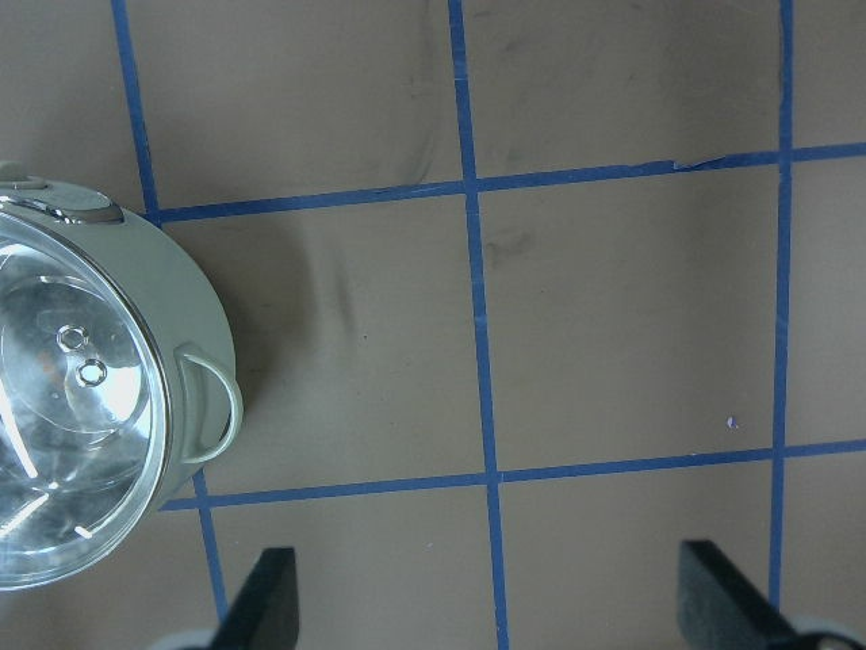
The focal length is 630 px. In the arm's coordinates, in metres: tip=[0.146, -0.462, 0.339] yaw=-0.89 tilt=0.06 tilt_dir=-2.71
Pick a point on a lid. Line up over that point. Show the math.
Lid: at (83, 393)
Spot straight below the gripper: (459, 332)
Offset right in the image ≈ -0.271 m
Offset up in the image ≈ -0.031 m
Image right, in the arm's axes = (cos(yaw), sin(yaw)) = (cos(-0.89), sin(-0.89)) = (0.629, -0.777)
Image up, in the arm's axes = (-sin(yaw), cos(yaw)) = (0.777, 0.629)
Move = offset right × image right + offset up × image up = -0.271 × (0.629, -0.777) + (-0.031) × (0.777, 0.629) = (-0.195, 0.191) m
Goal = tip + move = (0.146, -0.462) + (-0.195, 0.191) = (-0.049, -0.271) m
Distance to move = √((-0.195)² + 0.191²) = 0.273 m
Already lined up (within 0.02 m)? 0.273 ≥ 0.02, so no
